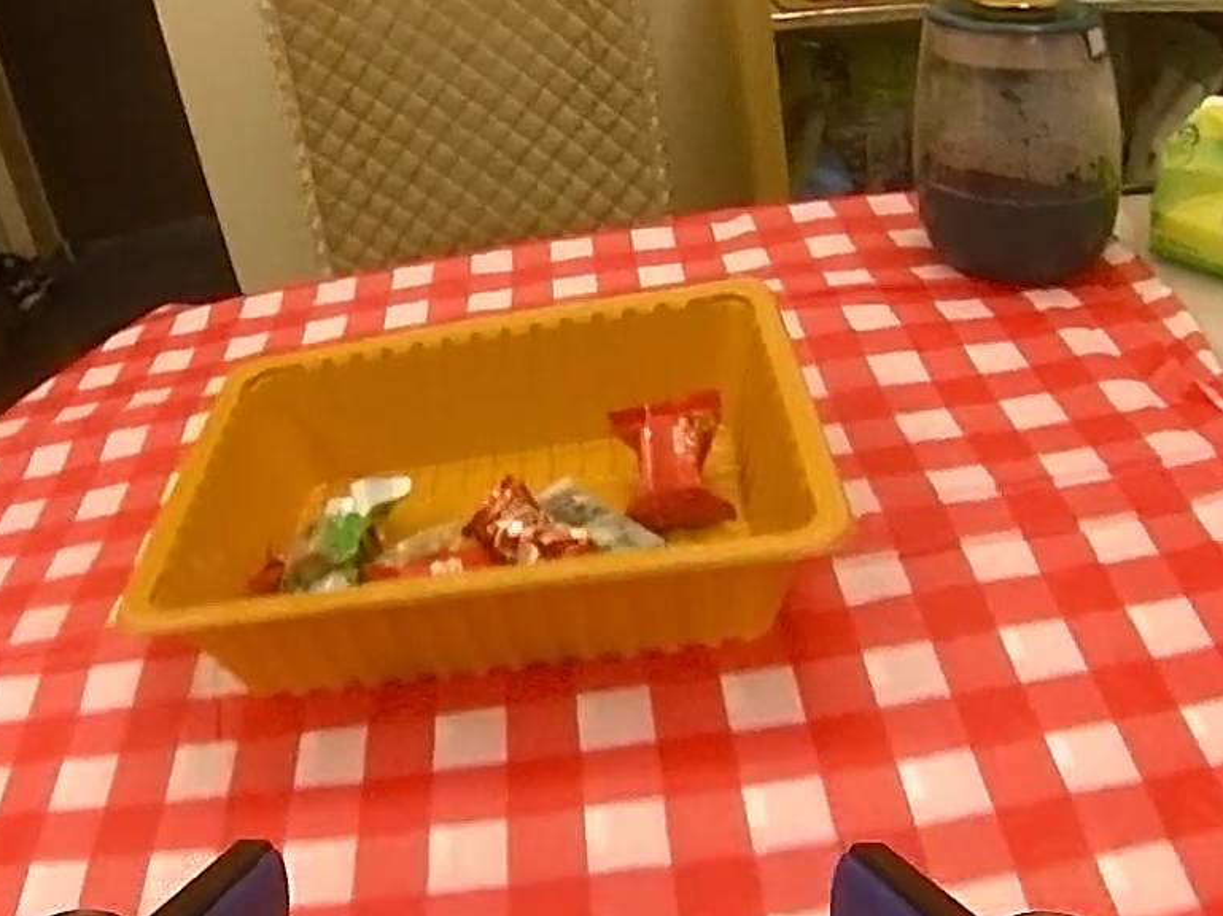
The camera is separated from the dark red snack packet at column 673, row 436 by 0.52 m.
The width across the orange tray works out to 0.28 m.
